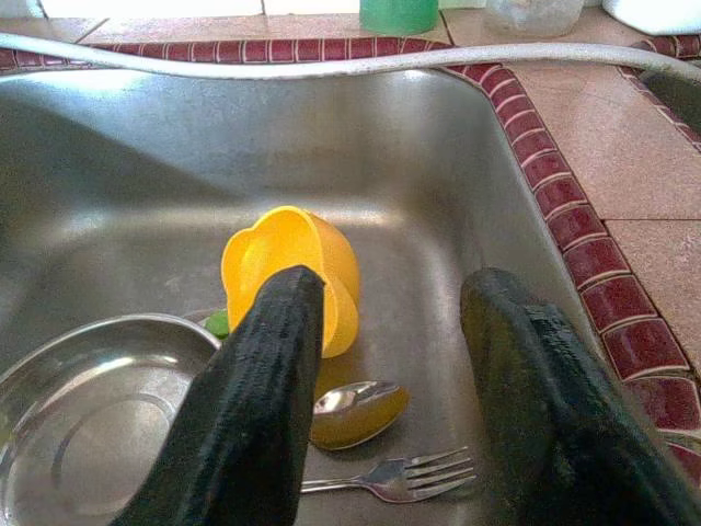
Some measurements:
depth from camera for the fork near [399, 478]
25.5cm.

Is the spot at [638, 137] farther from the camera than the yellow bowl near [278, 240], or is it the other way around?
The yellow bowl near [278, 240].

Depth estimate for the spoon near [357, 404], please.
26.1cm.

What's the depth of the shiny metal bowl near [94, 411] in this frame?
28.6cm.

Check: the spot at [656, 144] nearer than 30cm to camera? Return a boolean.
True

